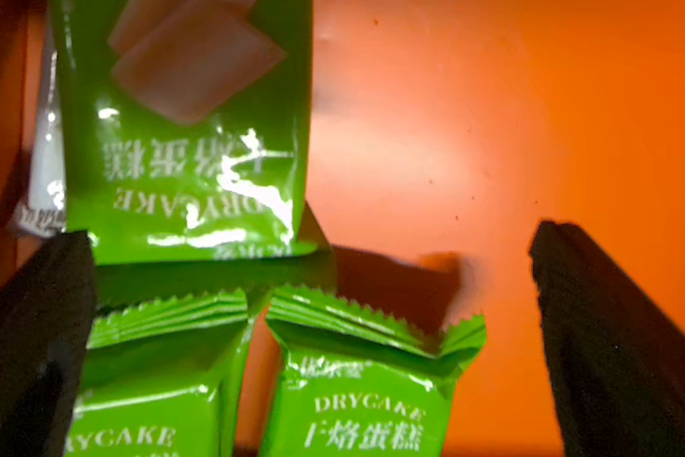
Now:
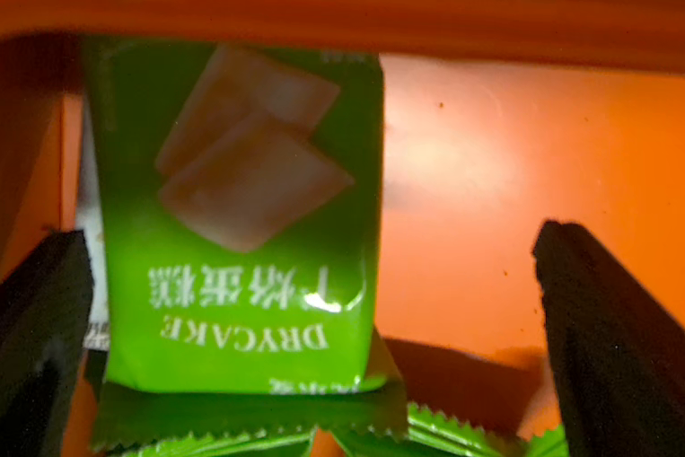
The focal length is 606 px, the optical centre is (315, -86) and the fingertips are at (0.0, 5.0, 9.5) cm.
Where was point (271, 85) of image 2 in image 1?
out of view
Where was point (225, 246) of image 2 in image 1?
[172, 119]
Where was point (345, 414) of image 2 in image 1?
[279, 276]
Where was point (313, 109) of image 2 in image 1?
out of view
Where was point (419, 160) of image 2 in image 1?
[353, 71]
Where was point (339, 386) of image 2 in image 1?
[275, 249]
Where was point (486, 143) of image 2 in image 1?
[413, 57]
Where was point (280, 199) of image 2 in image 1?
[221, 75]
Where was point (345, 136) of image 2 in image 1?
[277, 15]
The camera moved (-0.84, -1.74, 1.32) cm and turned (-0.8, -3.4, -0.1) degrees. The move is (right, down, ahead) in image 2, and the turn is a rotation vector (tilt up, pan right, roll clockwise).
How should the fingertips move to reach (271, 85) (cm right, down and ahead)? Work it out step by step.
Same point in image 1: out of view, so can't triangulate
Estimated depth ≈ 8.9 cm
Right of the camera = (x - centre x) * depth / focal length = (271 - 315) * 8.9 / 606 = -0.6 cm
Down from the camera = (y - centre y) * depth / focal length = (85 - (-86)) * 8.9 / 606 = 2.5 cm
Offset = (right, down, depth) - fingertips = (-0.6, 2.5, 8.9) - (0.0, 5.0, 9.5) = (-0.6, -2.5, -0.6) cm
Is that point where the fingertips would close? no
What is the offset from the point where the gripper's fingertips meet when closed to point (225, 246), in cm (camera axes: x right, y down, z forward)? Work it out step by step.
Same point in image 1: (172, 119)
Lens distortion: small
Without the rotation = (172, 119) rotated by (0.8, 3.4, 0.1) degrees = (210, 107)
Shift in y = 107 - 246 = -139 px
Pixels from centre = 107 - (-86) = 193 px
Depth = (focal length * move down - pixels from centre * move ahead) / shift = (606 * (-1.74) - 193 * 1.32) / (-139) = (-1054.44 - 254.76) / (-139) = -1309.2 / (-139) = 9.4 cm
Right of the camera ≈ -1.4 cm
Down from the camera ≈ 4.8 cm
Offset = (right, down, depth) - fingertips = (-1.4, 4.8, 9.4) - (0.0, 5.0, 9.5) = (-1.4, -0.2, -0.1) cm
Is that point where the fingertips would close? yes
